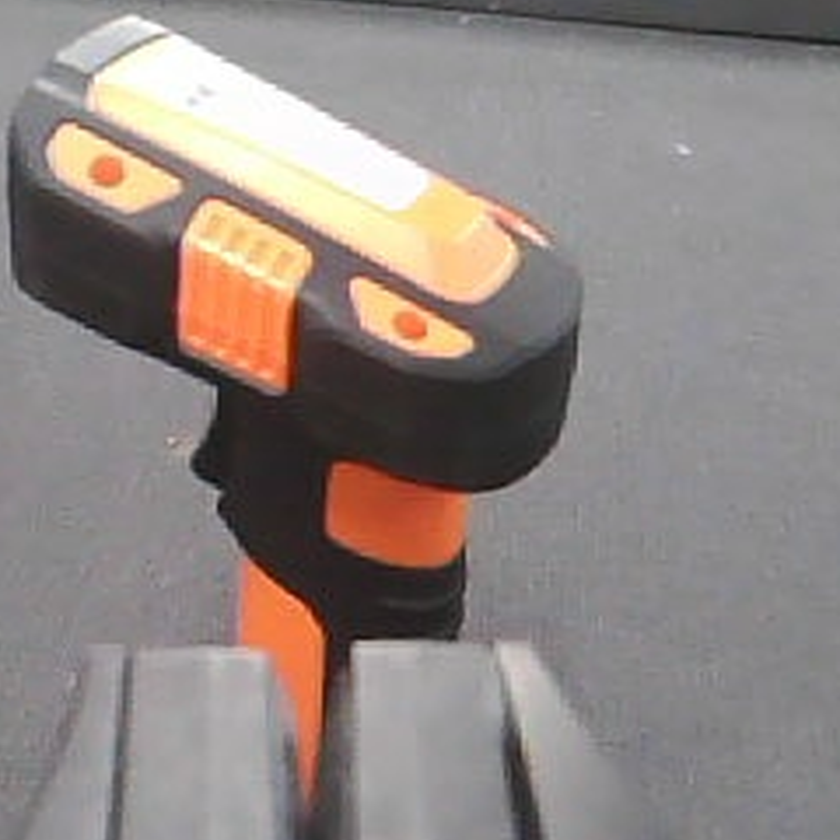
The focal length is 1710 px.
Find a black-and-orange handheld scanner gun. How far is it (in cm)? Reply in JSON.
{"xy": [379, 320], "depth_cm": 28.4}
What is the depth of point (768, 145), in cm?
79.9
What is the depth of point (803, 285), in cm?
67.4
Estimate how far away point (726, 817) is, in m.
0.414
